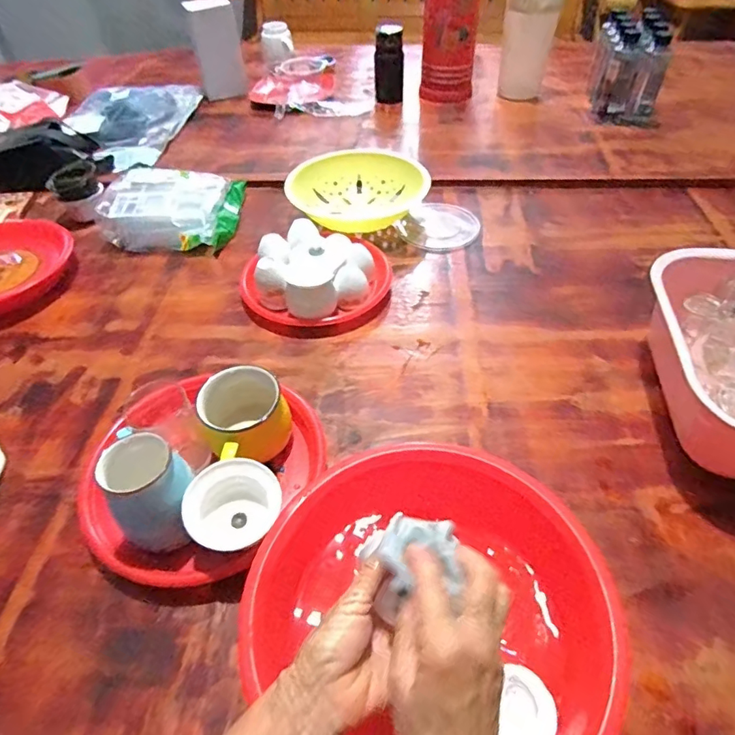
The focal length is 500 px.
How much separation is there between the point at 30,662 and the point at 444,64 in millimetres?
1321

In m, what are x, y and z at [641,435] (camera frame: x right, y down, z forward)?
(0.316, 0.078, 0.577)

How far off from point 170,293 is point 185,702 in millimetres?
569

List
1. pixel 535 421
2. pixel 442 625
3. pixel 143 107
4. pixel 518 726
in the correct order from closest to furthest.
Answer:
pixel 442 625, pixel 518 726, pixel 535 421, pixel 143 107

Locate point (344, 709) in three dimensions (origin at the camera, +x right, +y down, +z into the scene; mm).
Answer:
(-14, 210, 307)

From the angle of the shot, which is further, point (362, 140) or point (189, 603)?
point (362, 140)

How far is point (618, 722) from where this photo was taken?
320mm

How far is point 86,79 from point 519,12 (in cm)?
112.7

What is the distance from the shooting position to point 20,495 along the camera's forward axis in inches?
21.84

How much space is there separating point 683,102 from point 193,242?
1103 mm

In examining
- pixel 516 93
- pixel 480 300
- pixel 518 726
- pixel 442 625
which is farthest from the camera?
pixel 516 93

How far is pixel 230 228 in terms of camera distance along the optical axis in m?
0.869

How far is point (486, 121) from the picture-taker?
1131 mm

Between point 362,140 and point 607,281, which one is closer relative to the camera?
point 607,281

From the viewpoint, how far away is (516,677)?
1.279ft

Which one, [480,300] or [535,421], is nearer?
[535,421]

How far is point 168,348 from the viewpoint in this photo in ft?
2.312

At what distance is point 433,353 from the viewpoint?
0.680 metres

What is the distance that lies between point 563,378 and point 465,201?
43.9cm

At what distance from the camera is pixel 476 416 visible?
1.981 ft

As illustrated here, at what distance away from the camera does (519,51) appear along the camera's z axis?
1.187 meters

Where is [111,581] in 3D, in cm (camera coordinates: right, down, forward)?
(-25.2, 21.1, 49.2)

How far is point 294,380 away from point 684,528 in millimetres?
461
